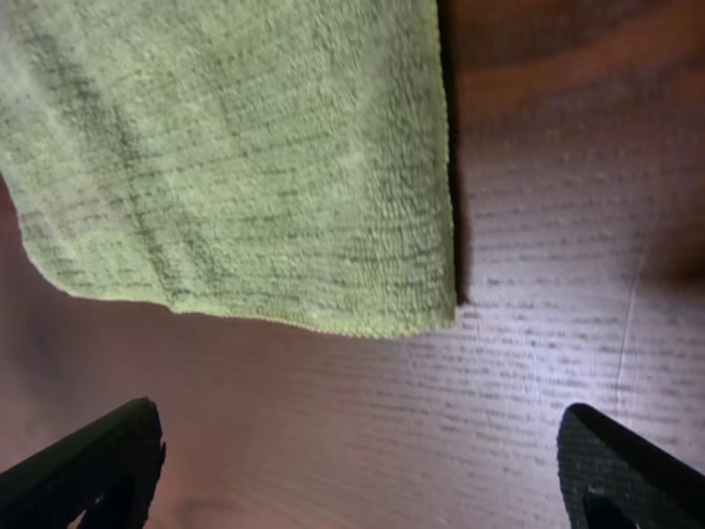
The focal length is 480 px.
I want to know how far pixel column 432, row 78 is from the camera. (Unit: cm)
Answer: Estimated at 11.3 centimeters.
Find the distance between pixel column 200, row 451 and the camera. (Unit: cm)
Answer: Its depth is about 27.8 centimeters.
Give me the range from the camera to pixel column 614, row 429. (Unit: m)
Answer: 0.079 meters, roughly.
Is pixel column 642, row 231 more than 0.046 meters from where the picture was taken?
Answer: Yes.
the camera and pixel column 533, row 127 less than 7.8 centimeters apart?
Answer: No.
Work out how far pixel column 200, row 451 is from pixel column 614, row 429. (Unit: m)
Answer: Just about 0.252 meters.
